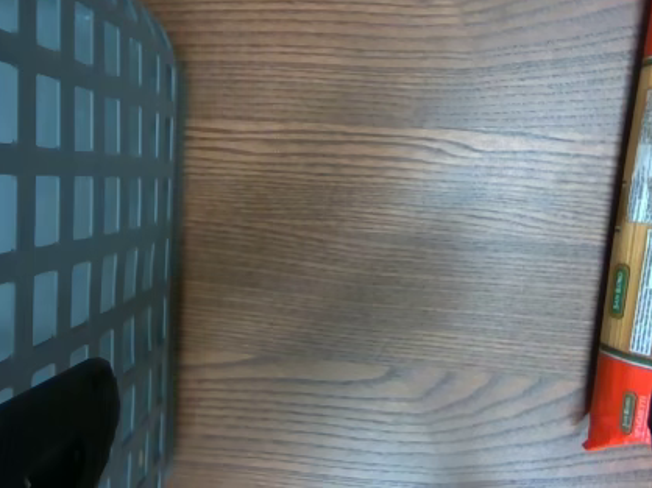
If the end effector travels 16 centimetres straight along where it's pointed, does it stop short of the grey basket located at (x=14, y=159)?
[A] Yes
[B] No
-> B
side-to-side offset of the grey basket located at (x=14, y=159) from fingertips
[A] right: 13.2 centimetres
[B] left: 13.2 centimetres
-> B
